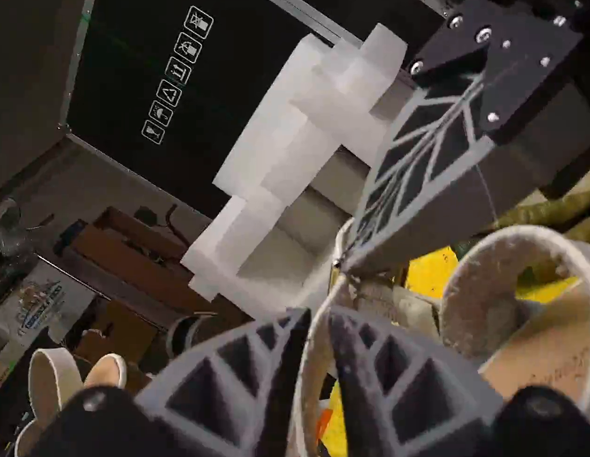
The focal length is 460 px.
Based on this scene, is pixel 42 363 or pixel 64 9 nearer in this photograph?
pixel 42 363

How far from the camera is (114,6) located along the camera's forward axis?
3.893ft

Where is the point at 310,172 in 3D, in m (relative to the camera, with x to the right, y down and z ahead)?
(0.033, -0.114, 0.939)

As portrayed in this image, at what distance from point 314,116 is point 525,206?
0.64 meters

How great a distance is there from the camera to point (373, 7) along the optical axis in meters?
0.99

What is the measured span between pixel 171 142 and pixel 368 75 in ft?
2.77

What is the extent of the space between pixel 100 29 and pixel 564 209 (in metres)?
1.36

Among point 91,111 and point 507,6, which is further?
point 91,111

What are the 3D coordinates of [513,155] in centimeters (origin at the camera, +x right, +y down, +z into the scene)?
(5.5, -1.8, 10.9)

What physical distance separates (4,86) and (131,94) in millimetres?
2429

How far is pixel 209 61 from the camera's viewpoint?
1217 millimetres

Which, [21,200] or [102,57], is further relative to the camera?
[21,200]

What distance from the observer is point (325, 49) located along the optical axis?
1061mm

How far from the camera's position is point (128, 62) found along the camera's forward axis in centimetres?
130.1

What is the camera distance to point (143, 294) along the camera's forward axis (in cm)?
282.5

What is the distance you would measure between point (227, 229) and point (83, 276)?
1934mm

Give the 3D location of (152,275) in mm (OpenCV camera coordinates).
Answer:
(-905, 305, 2918)

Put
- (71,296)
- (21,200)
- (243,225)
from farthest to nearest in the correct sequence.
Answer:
(21,200) → (71,296) → (243,225)

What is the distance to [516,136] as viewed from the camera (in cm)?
10.5

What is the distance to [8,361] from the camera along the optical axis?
6.381ft

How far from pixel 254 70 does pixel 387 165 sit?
112.4cm

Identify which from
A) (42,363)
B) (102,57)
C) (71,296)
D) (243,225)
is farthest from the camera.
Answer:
(71,296)

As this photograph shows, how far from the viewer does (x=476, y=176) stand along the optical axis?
0.371 ft
